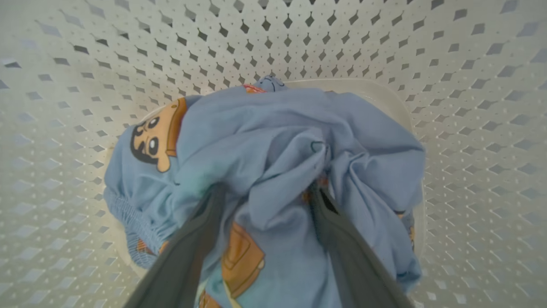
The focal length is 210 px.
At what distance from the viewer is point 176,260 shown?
64 millimetres

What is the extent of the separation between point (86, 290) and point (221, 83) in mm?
165

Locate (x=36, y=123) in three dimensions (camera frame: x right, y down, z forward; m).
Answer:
(-0.121, -0.013, 0.102)

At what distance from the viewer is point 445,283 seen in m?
0.18

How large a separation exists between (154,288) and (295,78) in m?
0.14

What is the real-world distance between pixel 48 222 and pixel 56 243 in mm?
14

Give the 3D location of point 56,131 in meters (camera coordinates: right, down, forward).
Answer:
(-0.120, -0.010, 0.112)

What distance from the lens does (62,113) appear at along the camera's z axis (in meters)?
0.11

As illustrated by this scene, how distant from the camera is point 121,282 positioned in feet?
0.50

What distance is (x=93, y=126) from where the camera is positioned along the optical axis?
0.13 m

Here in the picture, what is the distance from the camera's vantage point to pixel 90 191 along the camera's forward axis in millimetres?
138

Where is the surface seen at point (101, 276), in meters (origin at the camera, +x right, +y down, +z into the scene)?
(-0.120, 0.089, 0.142)

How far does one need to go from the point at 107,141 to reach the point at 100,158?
0.041ft

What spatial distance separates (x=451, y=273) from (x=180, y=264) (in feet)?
0.75

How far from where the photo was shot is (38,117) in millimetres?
101

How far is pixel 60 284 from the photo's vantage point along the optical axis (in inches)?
4.64

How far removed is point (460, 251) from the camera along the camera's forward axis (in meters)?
0.18
